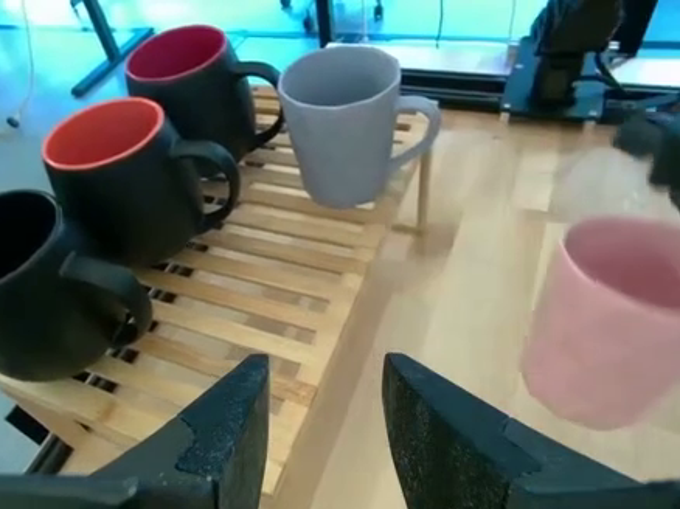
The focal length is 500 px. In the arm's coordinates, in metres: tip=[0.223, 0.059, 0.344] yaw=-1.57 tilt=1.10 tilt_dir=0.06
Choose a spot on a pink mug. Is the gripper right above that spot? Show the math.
Pink mug: pixel (631, 318)
Going straight down, the gripper lands: below the image
Error right in the image ≈ 0.140 m
Error up in the image ≈ 0.084 m
Image right, in the arm's axes = (cos(yaw), sin(yaw)) = (cos(-1.57), sin(-1.57)) = (0.001, -1.000)
Image up, in the arm's axes = (-sin(yaw), cos(yaw)) = (1.000, 0.001)
Move = error right × image right + error up × image up = 0.140 × (0.001, -1.000) + 0.084 × (1.000, 0.001) = (0.084, -0.140) m
Target = tip + move = (0.223, 0.059) + (0.084, -0.140) = (0.307, -0.081) m
Length of the move = √(0.084² + (-0.140)²) = 0.163 m
Lined up (within 0.02 m)? 0.163 ≥ 0.02, so no
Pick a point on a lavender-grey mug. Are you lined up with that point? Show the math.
Lavender-grey mug: pixel (343, 124)
Going straight down, the gripper lands: below the image
Error right in the image ≈ 0.024 m
Error up in the image ≈ 0.257 m
Image right, in the arm's axes = (cos(yaw), sin(yaw)) = (cos(-1.57), sin(-1.57)) = (0.001, -1.000)
Image up, in the arm's axes = (-sin(yaw), cos(yaw)) = (1.000, 0.001)
Move = error right × image right + error up × image up = 0.024 × (0.001, -1.000) + 0.257 × (1.000, 0.001) = (0.257, -0.024) m
Target = tip + move = (0.223, 0.059) + (0.257, -0.024) = (0.480, 0.035) m
Length of the move = √(0.257² + (-0.024)²) = 0.258 m
Lined up (within 0.02 m)? 0.258 ≥ 0.02, so no
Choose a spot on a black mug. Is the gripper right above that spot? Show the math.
Black mug: pixel (10, 287)
Going straight down, the gripper lands: below the image
Error right in the image ≈ -0.166 m
Error up in the image ≈ 0.122 m
Image right, in the arm's axes = (cos(yaw), sin(yaw)) = (cos(-1.57), sin(-1.57)) = (0.001, -1.000)
Image up, in the arm's axes = (-sin(yaw), cos(yaw)) = (1.000, 0.001)
Move = error right × image right + error up × image up = -0.166 × (0.001, -1.000) + 0.122 × (1.000, 0.001) = (0.122, 0.166) m
Target = tip + move = (0.223, 0.059) + (0.122, 0.166) = (0.345, 0.225) m
Length of the move = √(0.122² + 0.166²) = 0.206 m
Lined up (within 0.02 m)? 0.206 ≥ 0.02, so no
